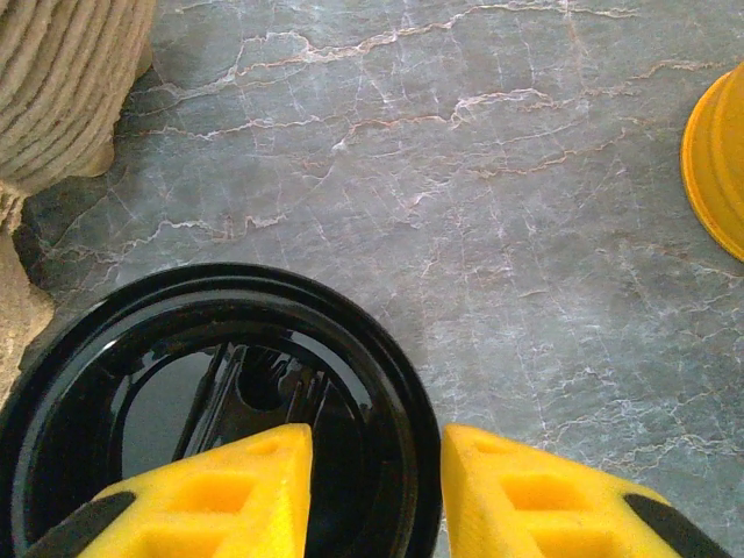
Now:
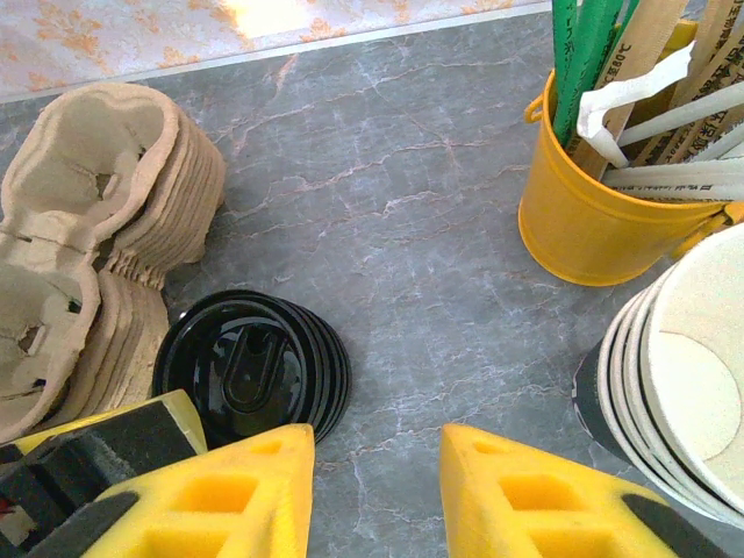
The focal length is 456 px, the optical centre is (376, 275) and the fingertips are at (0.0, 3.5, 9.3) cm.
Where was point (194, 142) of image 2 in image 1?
out of view
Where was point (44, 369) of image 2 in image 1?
out of view
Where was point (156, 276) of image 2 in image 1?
[4, 202]
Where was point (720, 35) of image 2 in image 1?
out of view
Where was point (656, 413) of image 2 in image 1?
out of view
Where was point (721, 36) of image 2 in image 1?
out of view
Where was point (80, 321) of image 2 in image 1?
out of view
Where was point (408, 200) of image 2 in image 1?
[495, 101]
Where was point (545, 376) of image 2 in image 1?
[710, 421]
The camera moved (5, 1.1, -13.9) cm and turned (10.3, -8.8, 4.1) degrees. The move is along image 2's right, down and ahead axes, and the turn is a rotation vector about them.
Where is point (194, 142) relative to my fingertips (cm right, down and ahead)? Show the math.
Same point in image 1: out of view, so can't triangulate
Depth: about 27.6 cm
Right of the camera = (x - centre x) * depth / focal length = (194 - 376) * 27.6 / 456 = -11.0 cm
Down from the camera = (y - centre y) * depth / focal length = (142 - 275) * 27.6 / 456 = -8.1 cm
Offset = (right, down, depth) - fingertips = (-11.0, -8.1, 27.6) - (0.0, 3.5, 9.3) = (-11.0, -11.6, 18.3) cm
Between the fingers? no
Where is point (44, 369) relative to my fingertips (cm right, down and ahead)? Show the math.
Same point in image 1: out of view, so can't triangulate
Depth: about 26.9 cm
Right of the camera: about -19.9 cm
Down from the camera: about 5.6 cm
Offset = (right, down, depth) - fingertips = (-19.9, 5.6, 26.9) - (0.0, 3.5, 9.3) = (-19.9, 2.1, 17.6) cm
Between the fingers? no
